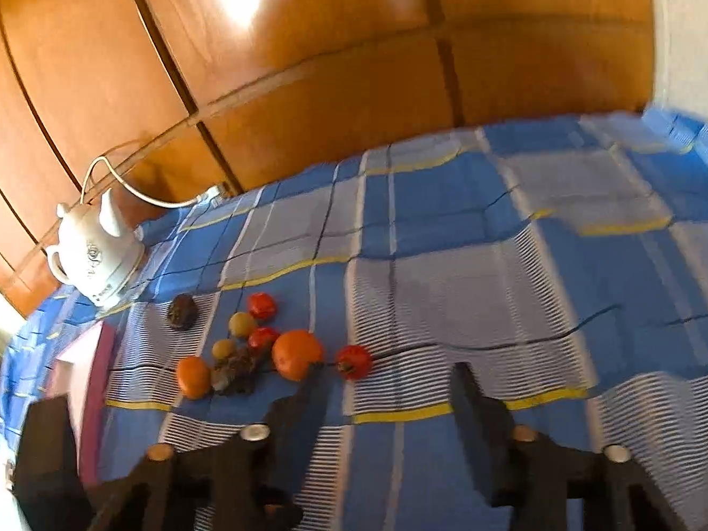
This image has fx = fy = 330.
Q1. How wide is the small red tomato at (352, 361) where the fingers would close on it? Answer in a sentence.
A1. The span of the small red tomato at (352, 361) from edge to edge is 0.025 meters.

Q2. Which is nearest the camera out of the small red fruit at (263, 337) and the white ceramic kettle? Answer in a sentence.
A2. Of the small red fruit at (263, 337) and the white ceramic kettle, the one in front from the camera's view is the small red fruit.

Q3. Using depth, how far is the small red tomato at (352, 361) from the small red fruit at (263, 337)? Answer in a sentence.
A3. The segment joining the small red tomato at (352, 361) and the small red fruit at (263, 337) has a length of 0.086 meters.

